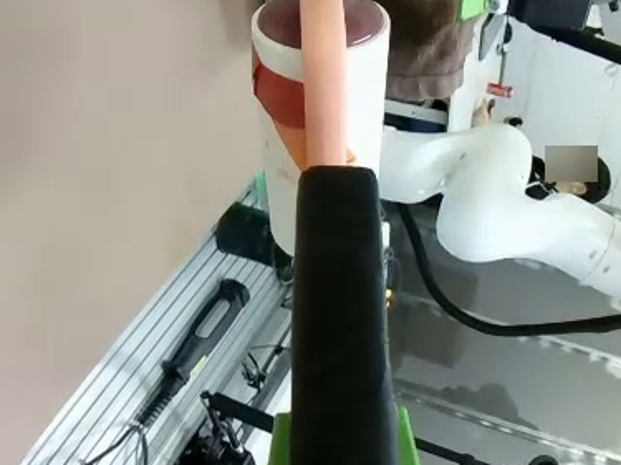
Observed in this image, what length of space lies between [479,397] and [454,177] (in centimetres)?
265.7

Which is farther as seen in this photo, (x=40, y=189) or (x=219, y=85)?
(x=219, y=85)

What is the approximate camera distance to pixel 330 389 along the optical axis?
104mm

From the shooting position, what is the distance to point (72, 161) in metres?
0.39

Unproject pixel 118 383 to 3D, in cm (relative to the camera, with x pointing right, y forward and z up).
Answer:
(-25.0, 73.8, -19.6)

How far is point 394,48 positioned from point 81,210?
9.98 inches

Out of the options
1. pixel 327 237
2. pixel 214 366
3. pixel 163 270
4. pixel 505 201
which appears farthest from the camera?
pixel 214 366

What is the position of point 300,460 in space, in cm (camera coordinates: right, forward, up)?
(-0.2, 9.8, -3.9)

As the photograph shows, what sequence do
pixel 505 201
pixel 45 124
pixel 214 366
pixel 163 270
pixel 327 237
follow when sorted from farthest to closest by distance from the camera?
pixel 214 366 > pixel 505 201 > pixel 163 270 > pixel 45 124 > pixel 327 237

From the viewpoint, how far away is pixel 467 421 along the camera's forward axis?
311.3cm

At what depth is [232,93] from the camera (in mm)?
551

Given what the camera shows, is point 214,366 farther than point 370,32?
Yes

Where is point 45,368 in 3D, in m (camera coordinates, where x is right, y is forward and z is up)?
(-0.199, 0.413, -0.101)

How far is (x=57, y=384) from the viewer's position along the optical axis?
1.409 ft

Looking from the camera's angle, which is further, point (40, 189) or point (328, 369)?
point (40, 189)

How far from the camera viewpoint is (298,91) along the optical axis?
159mm

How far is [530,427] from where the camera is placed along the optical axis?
300.2cm

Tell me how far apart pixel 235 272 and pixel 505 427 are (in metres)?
2.59

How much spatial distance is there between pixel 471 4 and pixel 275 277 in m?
0.77

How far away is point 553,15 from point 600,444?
10.140ft

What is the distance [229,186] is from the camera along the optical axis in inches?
23.41

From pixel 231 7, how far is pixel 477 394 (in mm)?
3106

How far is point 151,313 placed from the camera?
772 millimetres
